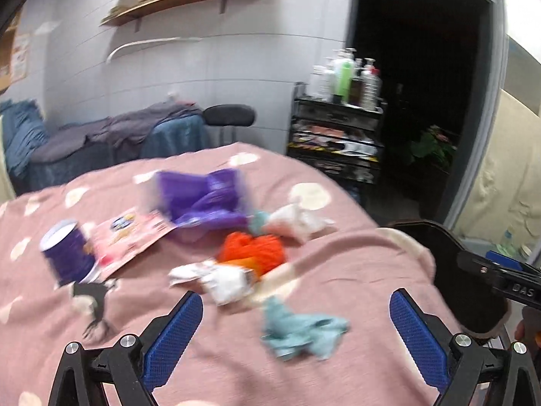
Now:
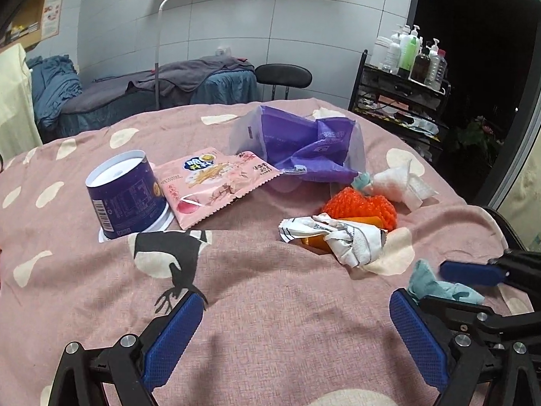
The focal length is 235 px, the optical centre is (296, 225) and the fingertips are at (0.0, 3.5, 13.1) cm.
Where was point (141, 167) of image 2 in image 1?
[73, 234]
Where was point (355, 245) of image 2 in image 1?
[217, 286]
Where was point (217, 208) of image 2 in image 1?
[125, 262]
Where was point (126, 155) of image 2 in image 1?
[64, 222]
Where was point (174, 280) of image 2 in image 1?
[96, 315]
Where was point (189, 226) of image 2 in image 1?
[106, 276]
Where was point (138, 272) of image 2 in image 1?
[74, 310]
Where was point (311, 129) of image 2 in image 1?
[204, 184]
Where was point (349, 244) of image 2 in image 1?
[212, 286]
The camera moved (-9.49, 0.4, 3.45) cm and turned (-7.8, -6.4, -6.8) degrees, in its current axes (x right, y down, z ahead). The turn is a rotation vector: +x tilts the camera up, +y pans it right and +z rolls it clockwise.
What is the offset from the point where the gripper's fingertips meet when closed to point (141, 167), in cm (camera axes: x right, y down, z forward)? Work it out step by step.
Match in image 1: (73, 234)
Lens distortion: too large to triangulate
Depth by eye ≈ 15.9 cm
Right of the camera ≈ -12.8 cm
Down from the camera ≈ -4.8 cm
From the fingertips = (right, down, depth) − fingertips = (-12.8, -4.8, 15.9) − (0.0, 3.5, 13.1) = (-12.8, -8.3, 2.8) cm
Would closing now pinch that exact spot? no
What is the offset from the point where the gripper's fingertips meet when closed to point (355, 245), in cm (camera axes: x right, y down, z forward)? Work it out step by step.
Match in image 1: (217, 286)
Lens distortion: small
Corrected for the turn = (217, 286) rotated by (7.8, 6.4, 6.8) degrees = (242, 244)
Parallax in x = 242 − 355 = -113 px
Pixels from centre = 242 − 296 = -54 px
Depth = (focal length × move right − pixels from centre × move ahead) ÷ parallax = (235 × (-9.49) − (-54) × 3.45) ÷ (-113) = (-2230.15 − (-186.3)) ÷ (-113) = -2043.85 ÷ (-113) = 18.1 cm
Right of the camera ≈ 4.7 cm
Down from the camera ≈ 1.5 cm
From the fingertips = (right, down, depth) − fingertips = (4.7, 1.5, 18.1) − (0.0, 3.5, 13.1) = (4.7, -2.0, 5.0) cm
Would closing now pinch that exact spot? no
